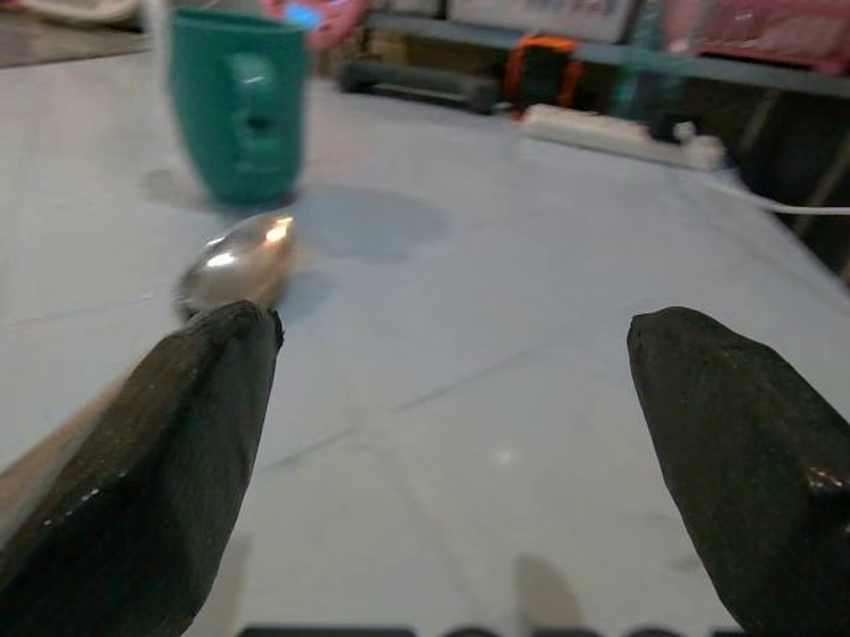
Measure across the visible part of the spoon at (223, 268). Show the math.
Actual size ≈ 4.3 cm
Endpoints: (181, 275), (293, 257)
Size in the image = √((293 − 181)² + (275 − 257)²) = 113 px
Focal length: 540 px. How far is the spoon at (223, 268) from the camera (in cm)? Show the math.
Depth = focal length × actual size ÷ size in the image = 540 × 4.3 ÷ 113 = 20.5 cm
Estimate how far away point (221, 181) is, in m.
0.285
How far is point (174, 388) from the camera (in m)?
0.065
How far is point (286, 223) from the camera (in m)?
0.227
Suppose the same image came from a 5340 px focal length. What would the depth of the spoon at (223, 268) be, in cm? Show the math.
Depth = focal length × actual size ÷ size in the image = 5340 × 4.3 ÷ 113 = 203.2 cm
